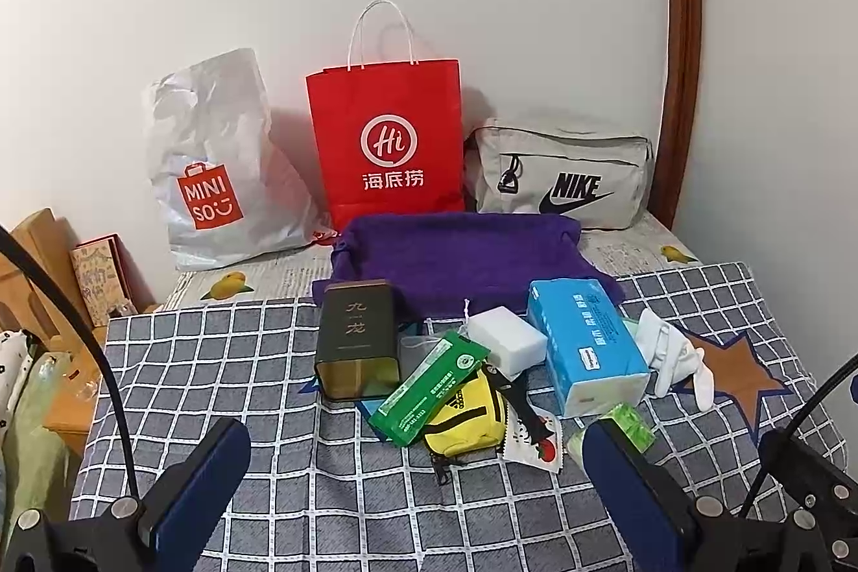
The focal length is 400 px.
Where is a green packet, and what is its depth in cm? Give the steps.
Location: (400, 417)
Edge pixels: (386, 435), (469, 340)
Size in pixels = √((469 - 386)² + (435 - 340)²) = 126 px
Real size ≈ 12.3 cm
Distance from the camera = focal length × real size / size in pixels = 400 × 12.3 / 126 = 39.0 cm
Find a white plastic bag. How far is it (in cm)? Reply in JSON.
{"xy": [231, 195], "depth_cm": 50.8}
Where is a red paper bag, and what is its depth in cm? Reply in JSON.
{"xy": [386, 122], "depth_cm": 55.1}
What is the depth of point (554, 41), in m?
0.602
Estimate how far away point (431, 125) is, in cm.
55.6
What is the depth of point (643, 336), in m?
0.386
